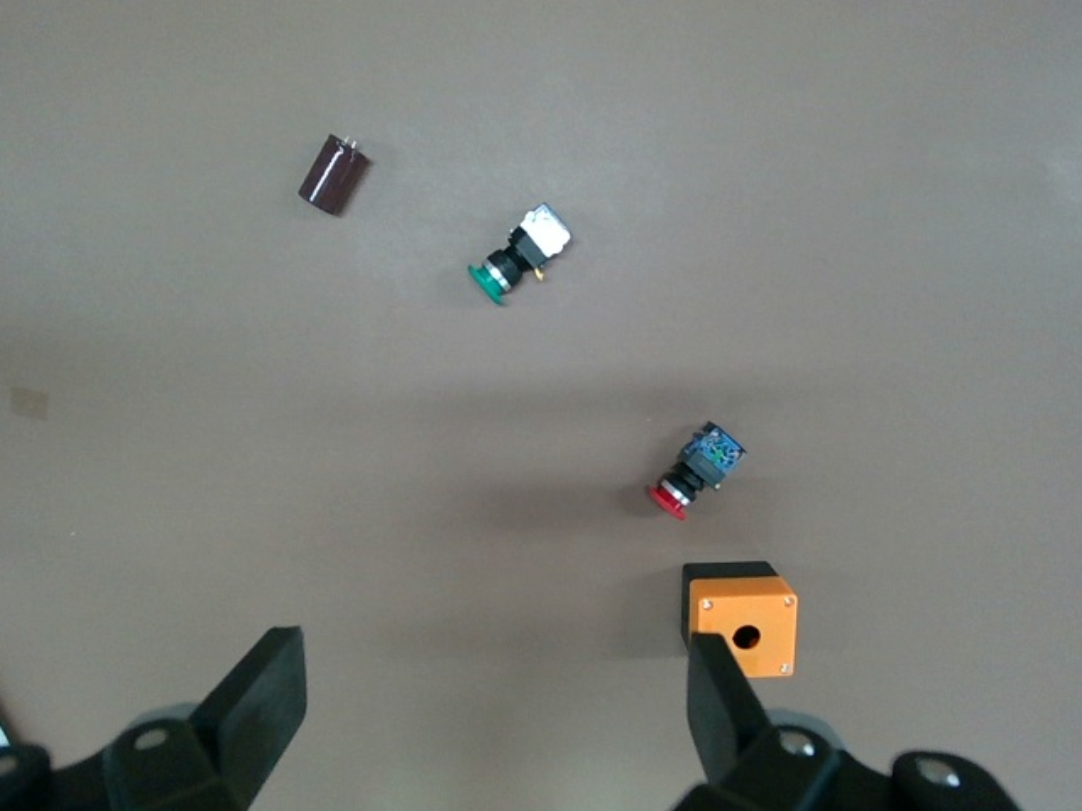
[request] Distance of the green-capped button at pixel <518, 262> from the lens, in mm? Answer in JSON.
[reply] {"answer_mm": 491}
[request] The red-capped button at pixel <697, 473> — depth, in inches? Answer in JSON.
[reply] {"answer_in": 20}
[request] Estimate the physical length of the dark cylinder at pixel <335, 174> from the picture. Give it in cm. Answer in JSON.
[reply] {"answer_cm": 5}
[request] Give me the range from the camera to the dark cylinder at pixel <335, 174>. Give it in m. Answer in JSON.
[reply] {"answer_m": 0.48}
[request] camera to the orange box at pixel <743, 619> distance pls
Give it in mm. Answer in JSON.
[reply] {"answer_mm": 506}
